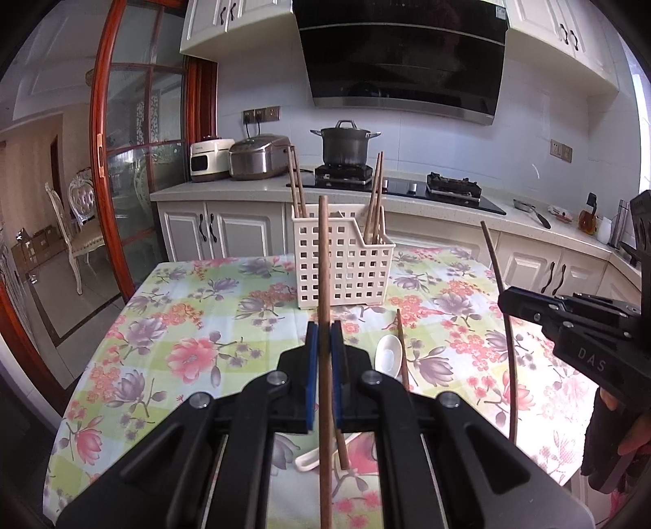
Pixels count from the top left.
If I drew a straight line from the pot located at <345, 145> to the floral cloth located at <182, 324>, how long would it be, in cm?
84.8 cm
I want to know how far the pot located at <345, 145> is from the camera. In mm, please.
894 mm
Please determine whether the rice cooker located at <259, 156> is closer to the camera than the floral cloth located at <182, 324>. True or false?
false
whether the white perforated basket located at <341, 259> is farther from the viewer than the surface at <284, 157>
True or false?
false
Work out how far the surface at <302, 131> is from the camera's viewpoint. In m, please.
1.249 m
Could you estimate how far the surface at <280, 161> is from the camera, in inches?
44.4 in
